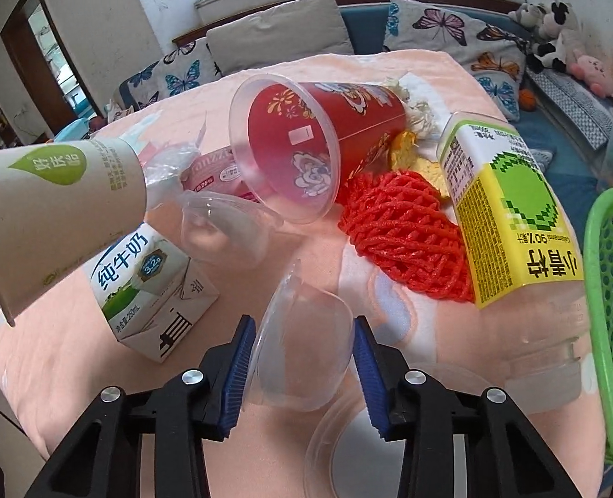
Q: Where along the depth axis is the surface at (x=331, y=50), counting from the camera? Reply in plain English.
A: I'd say 35.5 inches.
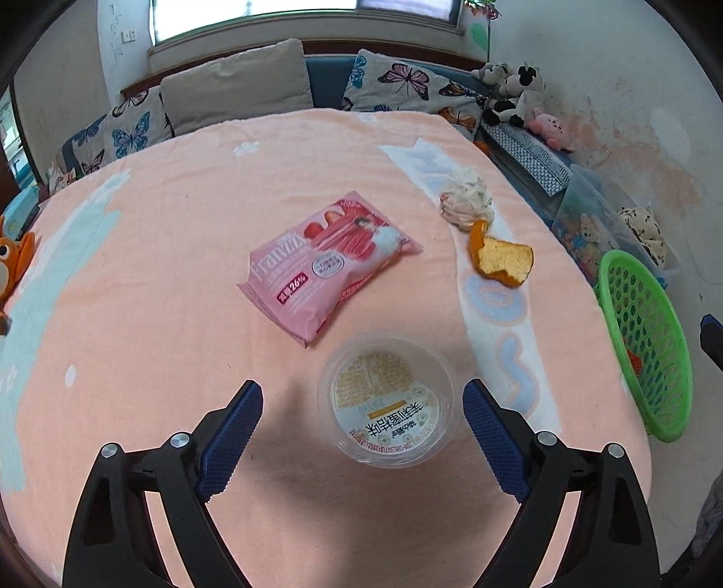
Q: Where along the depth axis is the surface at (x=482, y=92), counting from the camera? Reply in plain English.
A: I'd say 36.0 inches.
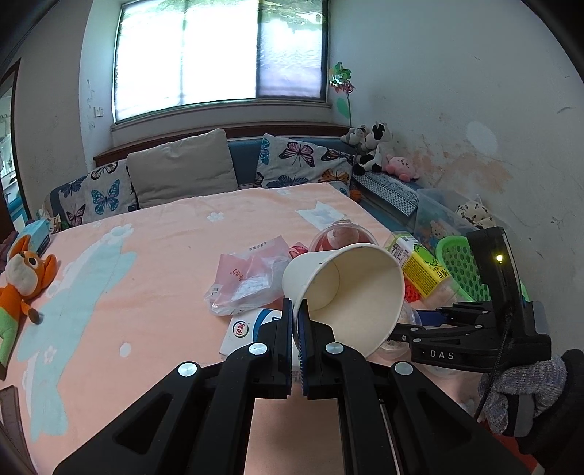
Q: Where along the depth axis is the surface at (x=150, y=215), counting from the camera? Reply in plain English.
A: I'd say 19.6 inches.
